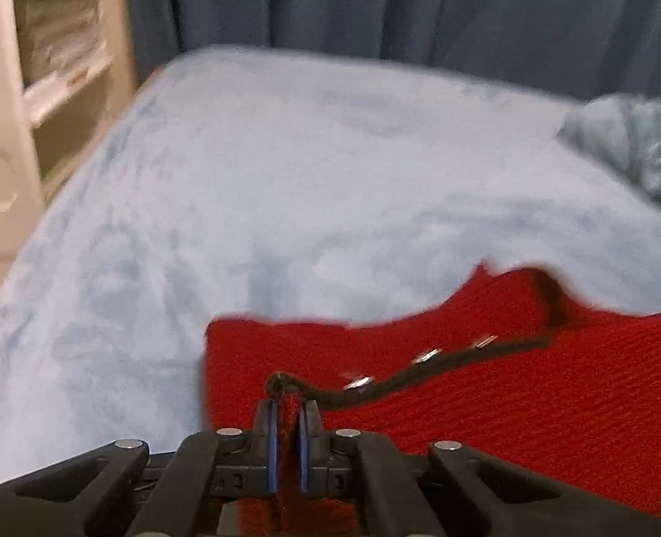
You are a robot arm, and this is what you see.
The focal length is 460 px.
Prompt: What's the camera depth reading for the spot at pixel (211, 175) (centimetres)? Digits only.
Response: 49.6

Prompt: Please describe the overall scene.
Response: A black gripper is positioned at a red knitted fabric item with a dark strip bearing shiny fasteners. The item lies on a bed with a mottled pale blue and white covering. Dark blue curtains hang in the background, and a light-coloured shelving unit stands at the left.

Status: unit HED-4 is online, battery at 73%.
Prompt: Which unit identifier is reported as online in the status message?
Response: The unit reported as online is HED-4.

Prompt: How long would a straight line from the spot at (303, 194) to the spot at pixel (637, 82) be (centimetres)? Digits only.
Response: 123.0

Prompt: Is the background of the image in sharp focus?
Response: No, the background appears soft and somewhat blurred.

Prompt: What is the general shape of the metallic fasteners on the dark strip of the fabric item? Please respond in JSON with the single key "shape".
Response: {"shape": "round"}

